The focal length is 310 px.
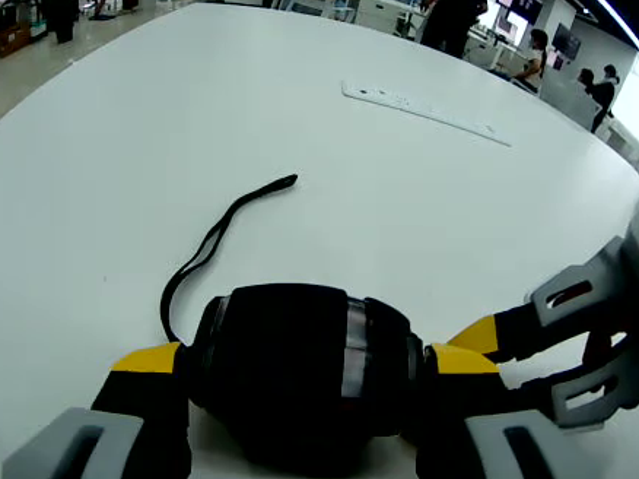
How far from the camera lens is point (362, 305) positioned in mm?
92

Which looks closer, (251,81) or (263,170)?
(263,170)

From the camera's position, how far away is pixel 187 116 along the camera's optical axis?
0.269m

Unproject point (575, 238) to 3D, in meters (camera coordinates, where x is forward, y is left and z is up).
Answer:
(0.296, -0.330, -0.009)

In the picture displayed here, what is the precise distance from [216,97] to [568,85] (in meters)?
1.537

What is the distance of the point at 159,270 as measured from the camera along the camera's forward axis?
0.543 feet

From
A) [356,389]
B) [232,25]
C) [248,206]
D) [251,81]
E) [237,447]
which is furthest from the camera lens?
[232,25]

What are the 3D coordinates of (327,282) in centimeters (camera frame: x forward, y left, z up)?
(18.9, -0.5, -2.7)

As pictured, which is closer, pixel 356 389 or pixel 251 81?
pixel 356 389

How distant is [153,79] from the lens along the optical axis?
309 millimetres

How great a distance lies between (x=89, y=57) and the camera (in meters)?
0.332

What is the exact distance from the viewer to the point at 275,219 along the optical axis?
0.694 feet

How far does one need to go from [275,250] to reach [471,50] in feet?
11.822

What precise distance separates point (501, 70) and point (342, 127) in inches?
141.89

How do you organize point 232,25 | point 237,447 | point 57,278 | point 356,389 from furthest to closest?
1. point 232,25
2. point 57,278
3. point 237,447
4. point 356,389

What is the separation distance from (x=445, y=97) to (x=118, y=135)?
51.7 centimetres

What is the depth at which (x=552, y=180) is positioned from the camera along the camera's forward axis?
0.388m

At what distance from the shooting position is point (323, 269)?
0.639 feet

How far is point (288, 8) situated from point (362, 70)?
8.771 ft

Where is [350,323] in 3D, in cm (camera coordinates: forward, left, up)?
(8.7, -0.9, -2.4)

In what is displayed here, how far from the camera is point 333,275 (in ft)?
0.635

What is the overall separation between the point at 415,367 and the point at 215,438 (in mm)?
100

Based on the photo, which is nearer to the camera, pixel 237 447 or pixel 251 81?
pixel 237 447
